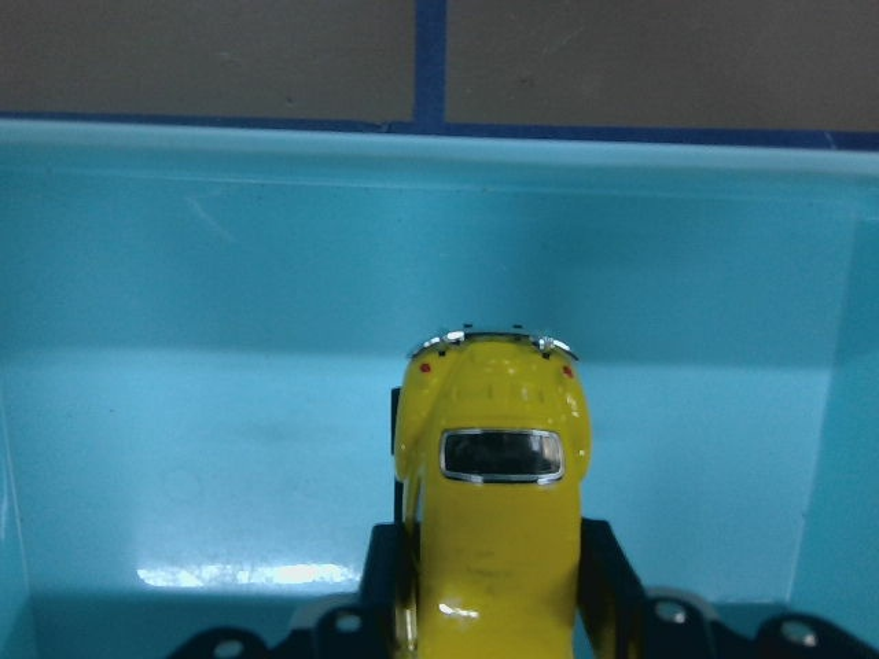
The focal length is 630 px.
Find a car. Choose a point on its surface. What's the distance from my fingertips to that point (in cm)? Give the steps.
Where the fingertips would meet: pixel (490, 563), depth ≈ 16.0 cm
Car: pixel (492, 435), depth ≈ 13.3 cm
Ahead = object depth − fingertip depth = 13.3 − 16.0 = -2.7 cm
Right of the fingertips ≈ -0.1 cm
Down from the fingertips ≈ -3.7 cm
Straight-line distance = √(ahead² + right² + down²) = √((-2.7)² + (-0.1)² + (-3.7)²) = 4.6 cm
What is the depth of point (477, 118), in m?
0.21
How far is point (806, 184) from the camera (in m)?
0.20
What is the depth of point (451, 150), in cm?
13.8
